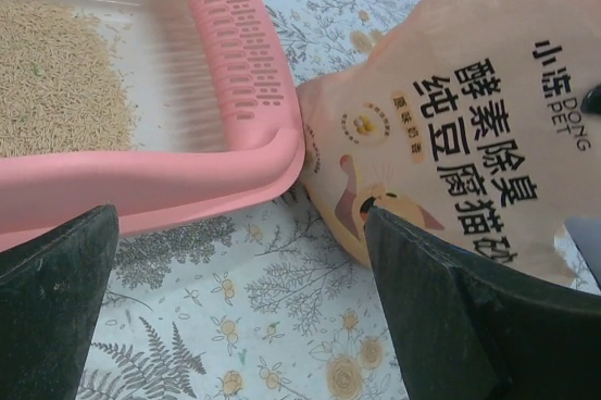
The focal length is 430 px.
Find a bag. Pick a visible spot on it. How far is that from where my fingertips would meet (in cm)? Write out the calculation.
Where the fingertips would meet: at (241, 217), depth ~ 14.9 cm
Bag: at (458, 132), depth ~ 28.3 cm
Ahead = object depth - fingertip depth = 28.3 - 14.9 = 13.4 cm
Right of the fingertips ~ 14.3 cm
Down from the fingertips ~ -4.1 cm
Straight-line distance = sqrt(ahead**2 + right**2 + down**2) = sqrt(13.4**2 + 14.3**2 + (-4.1)**2) = 20.0 cm
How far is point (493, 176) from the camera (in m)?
0.278
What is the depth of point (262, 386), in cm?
36.6
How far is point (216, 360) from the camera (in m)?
0.358
